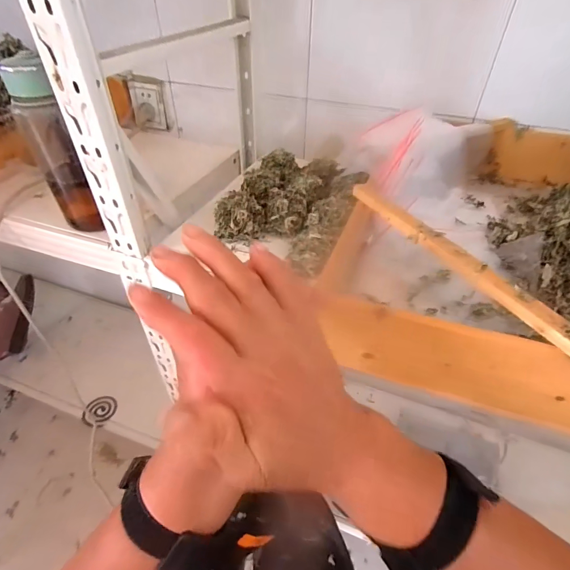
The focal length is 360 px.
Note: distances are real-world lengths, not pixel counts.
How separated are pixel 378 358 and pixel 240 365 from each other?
17.4 cm

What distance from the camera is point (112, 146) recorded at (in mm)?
399

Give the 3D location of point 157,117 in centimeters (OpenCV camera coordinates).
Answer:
(-26.9, -35.0, 81.4)

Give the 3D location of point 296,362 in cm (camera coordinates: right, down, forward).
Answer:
(0.6, 4.2, 19.1)

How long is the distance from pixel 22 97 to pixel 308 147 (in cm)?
48.1

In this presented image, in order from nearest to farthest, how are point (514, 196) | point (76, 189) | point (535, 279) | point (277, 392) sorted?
point (277, 392) → point (535, 279) → point (76, 189) → point (514, 196)

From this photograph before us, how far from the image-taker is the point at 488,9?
1.847 feet

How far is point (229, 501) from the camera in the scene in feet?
0.719

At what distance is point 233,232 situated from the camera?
48.7 centimetres

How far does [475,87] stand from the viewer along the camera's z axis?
2.048 ft

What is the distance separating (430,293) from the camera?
421 millimetres

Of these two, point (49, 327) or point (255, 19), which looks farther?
point (49, 327)

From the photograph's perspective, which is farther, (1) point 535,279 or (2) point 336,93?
(2) point 336,93

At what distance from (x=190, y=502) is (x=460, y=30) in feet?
2.349

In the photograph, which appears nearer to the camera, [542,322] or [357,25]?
[542,322]

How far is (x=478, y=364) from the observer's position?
0.942 ft

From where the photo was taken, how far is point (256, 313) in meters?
0.196

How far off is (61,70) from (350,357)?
0.375 metres

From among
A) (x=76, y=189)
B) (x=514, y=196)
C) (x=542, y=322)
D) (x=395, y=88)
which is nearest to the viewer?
(x=542, y=322)

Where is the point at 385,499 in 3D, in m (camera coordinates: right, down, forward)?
(0.055, 0.116, 0.185)

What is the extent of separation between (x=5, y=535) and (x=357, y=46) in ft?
4.306

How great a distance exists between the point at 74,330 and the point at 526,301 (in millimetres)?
1194

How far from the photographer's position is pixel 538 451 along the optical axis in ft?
3.185
